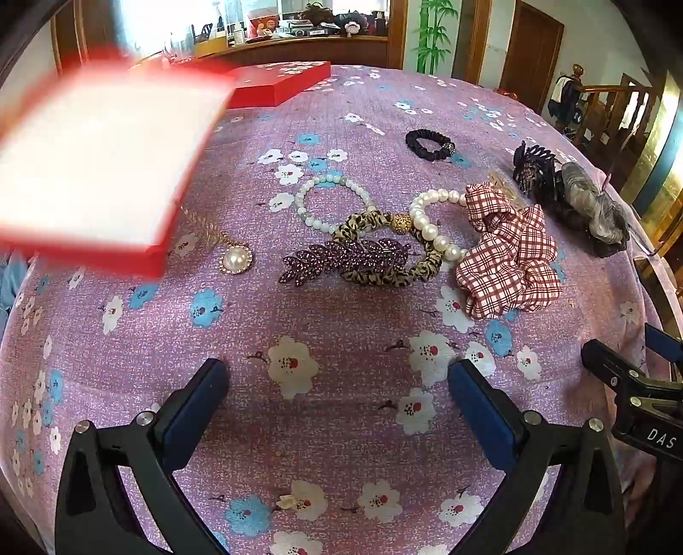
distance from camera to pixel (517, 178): 198 millimetres
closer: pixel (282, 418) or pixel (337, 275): pixel (282, 418)
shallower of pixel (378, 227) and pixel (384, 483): pixel (384, 483)
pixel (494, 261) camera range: 115 millimetres
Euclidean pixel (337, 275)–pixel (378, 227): 45 millimetres
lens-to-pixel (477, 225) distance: 133 millimetres
